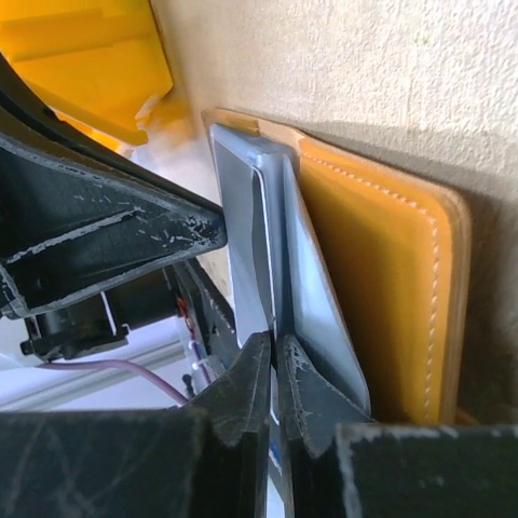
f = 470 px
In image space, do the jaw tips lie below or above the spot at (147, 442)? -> Above.
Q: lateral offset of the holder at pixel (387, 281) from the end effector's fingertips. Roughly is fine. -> Right 0.02 metres.
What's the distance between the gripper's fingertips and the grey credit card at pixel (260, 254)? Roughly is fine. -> 0.03 metres.
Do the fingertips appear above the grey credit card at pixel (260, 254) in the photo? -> No.
